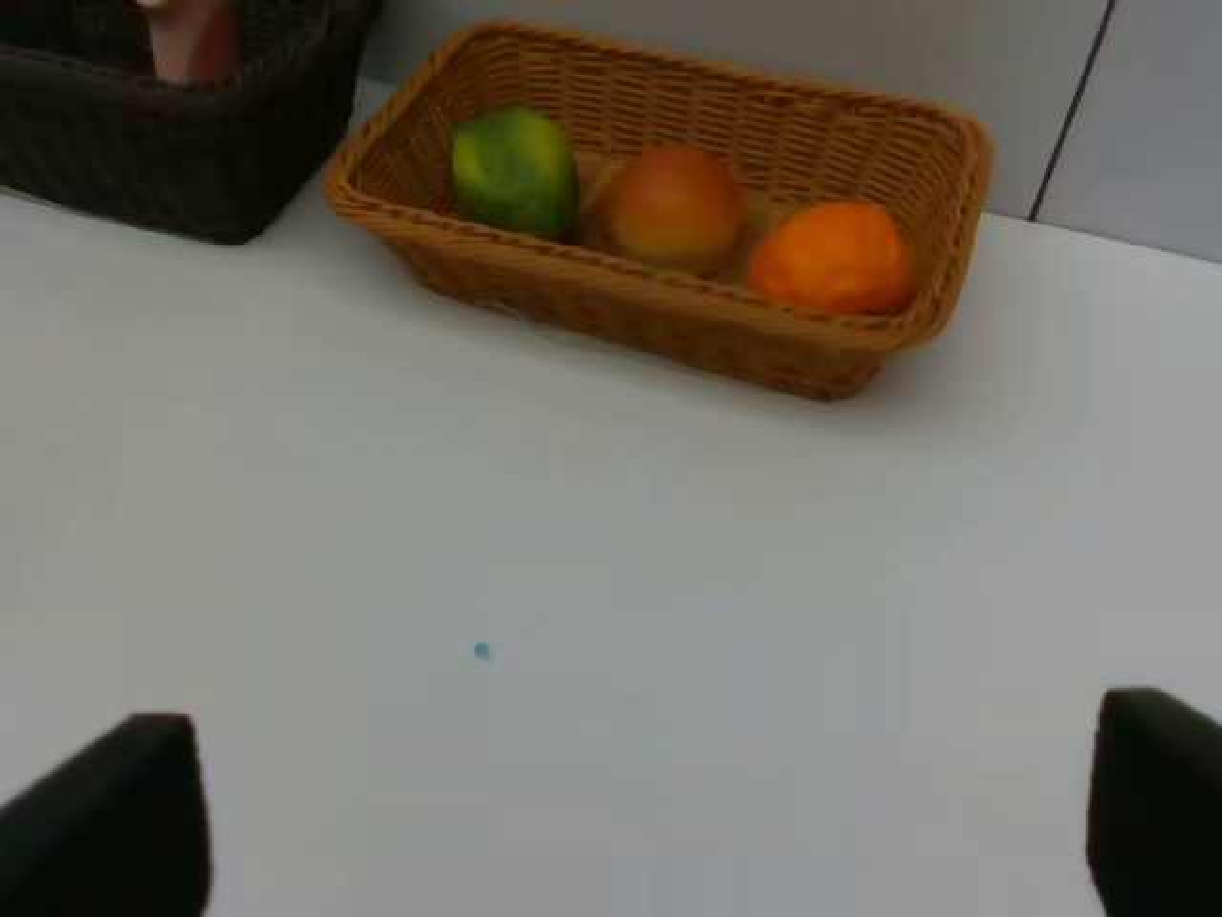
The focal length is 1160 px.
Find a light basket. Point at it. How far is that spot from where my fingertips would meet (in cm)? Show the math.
Where the fingertips would meet: at (641, 751), depth ≈ 12.0 cm
Light basket: at (669, 304), depth ≈ 49.1 cm
Ahead = object depth - fingertip depth = 49.1 - 12.0 = 37.1 cm
Right of the fingertips ≈ 1.9 cm
Down from the fingertips ≈ -9.6 cm
Total distance = √(ahead² + right² + down²) = √(37.1² + 1.9² + (-9.6)²) = 38.4 cm
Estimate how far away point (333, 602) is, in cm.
44.7
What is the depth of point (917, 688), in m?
0.437
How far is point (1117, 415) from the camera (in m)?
0.542
